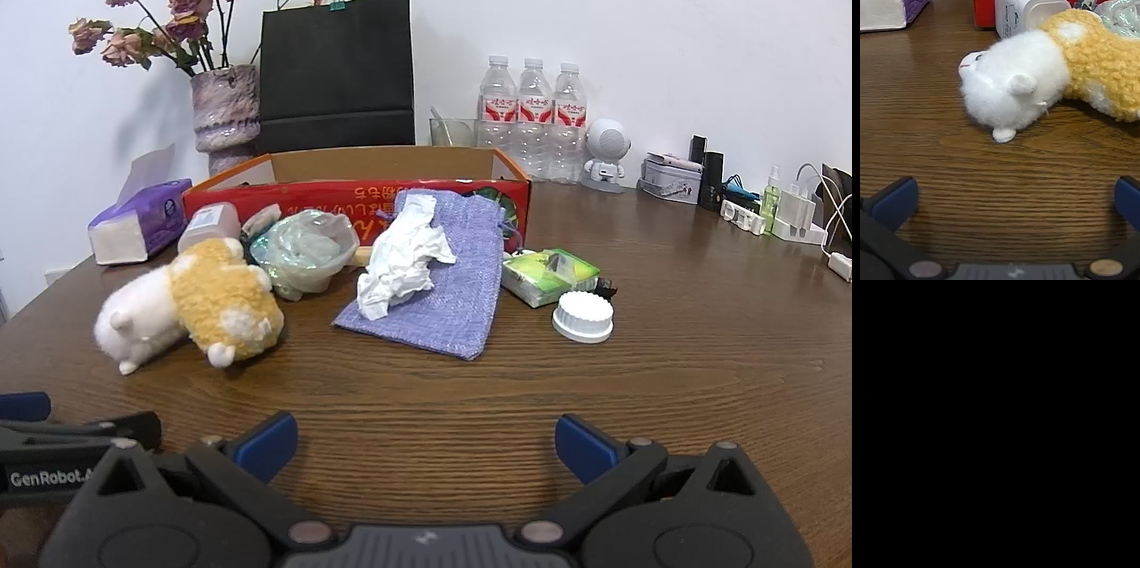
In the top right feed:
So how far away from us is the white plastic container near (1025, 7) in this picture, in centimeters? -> 22.1 cm.
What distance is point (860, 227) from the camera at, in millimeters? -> 79 mm.
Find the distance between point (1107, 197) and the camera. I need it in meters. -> 0.158 m.
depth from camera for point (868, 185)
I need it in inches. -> 6.8 in.
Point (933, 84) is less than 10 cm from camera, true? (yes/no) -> No.
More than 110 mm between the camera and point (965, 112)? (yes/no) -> Yes.
